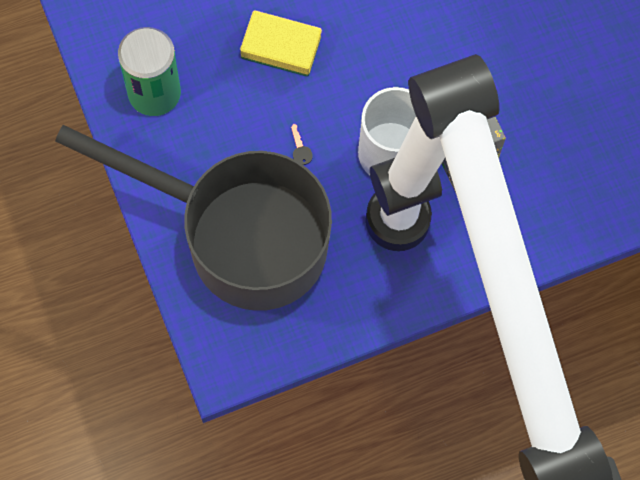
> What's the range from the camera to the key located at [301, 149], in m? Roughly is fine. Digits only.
1.9
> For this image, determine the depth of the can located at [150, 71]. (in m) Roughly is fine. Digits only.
1.8
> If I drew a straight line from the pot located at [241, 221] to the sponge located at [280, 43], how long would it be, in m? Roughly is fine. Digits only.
0.2
